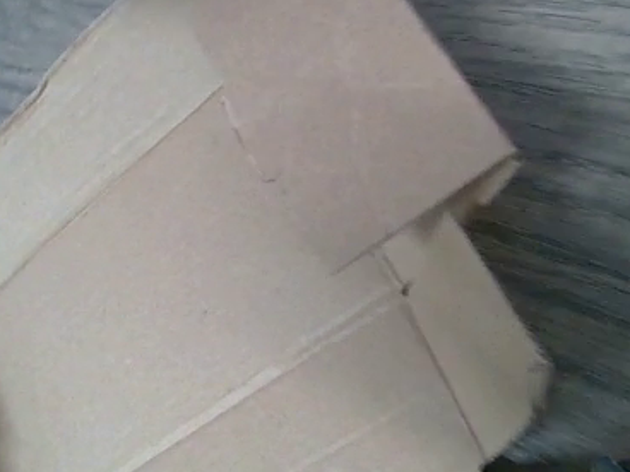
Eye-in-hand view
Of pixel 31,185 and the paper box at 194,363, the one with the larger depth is pixel 31,185.
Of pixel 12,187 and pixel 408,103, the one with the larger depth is pixel 12,187.
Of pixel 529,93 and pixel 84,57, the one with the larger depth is pixel 84,57.
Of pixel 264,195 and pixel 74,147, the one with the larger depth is pixel 74,147.
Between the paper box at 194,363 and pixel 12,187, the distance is 113 mm.
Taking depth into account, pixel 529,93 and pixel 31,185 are 186 mm apart.
